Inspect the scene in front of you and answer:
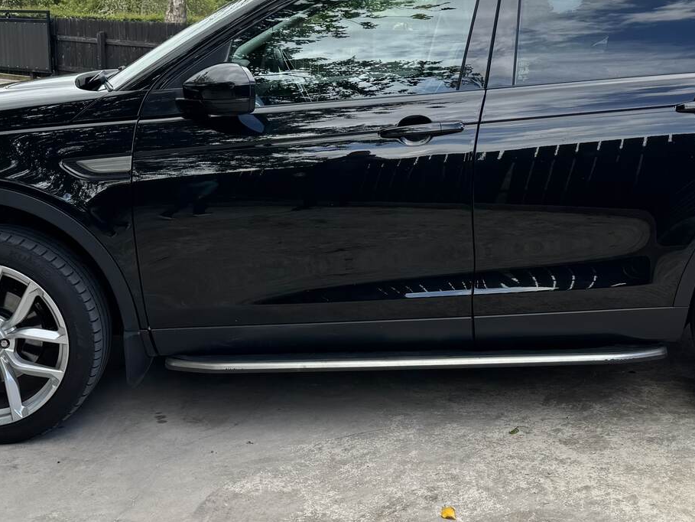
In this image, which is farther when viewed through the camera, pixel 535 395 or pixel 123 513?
pixel 535 395

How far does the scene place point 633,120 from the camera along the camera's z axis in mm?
3613

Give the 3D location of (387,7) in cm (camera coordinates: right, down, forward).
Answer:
(15, -93, 369)

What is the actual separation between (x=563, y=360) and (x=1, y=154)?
216 cm

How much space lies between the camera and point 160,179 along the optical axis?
11.9ft

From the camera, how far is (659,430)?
386 centimetres

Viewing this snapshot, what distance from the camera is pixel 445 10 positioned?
369 cm

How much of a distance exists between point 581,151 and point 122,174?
1.64 meters

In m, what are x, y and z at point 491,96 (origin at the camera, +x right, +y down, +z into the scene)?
(0.52, -0.59, 3.62)

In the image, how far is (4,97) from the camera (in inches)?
154

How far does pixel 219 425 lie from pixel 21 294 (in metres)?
0.88

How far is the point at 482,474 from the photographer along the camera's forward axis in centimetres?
349

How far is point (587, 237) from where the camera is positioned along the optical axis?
3.68m

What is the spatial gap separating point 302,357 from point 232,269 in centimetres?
41

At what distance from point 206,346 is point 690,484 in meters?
1.76

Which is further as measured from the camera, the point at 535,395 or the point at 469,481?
the point at 535,395

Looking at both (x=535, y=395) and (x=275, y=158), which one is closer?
(x=275, y=158)

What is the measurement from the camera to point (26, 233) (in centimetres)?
369

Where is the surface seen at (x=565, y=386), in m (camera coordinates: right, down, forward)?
(0.93, 0.54, 4.33)

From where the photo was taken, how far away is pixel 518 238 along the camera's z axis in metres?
3.66

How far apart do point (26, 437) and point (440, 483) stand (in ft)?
5.06
